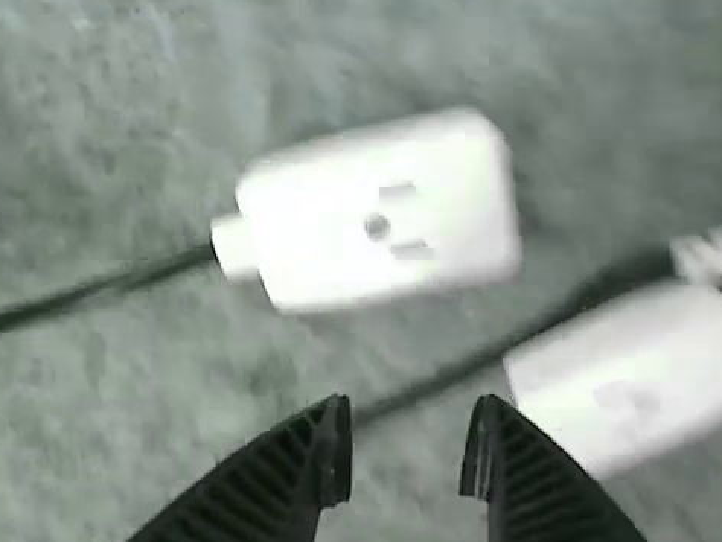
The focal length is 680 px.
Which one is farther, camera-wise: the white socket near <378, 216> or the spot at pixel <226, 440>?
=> spot at pixel <226, 440>
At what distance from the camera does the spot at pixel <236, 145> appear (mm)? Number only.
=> 152
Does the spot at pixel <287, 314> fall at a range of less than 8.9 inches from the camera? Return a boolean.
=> True
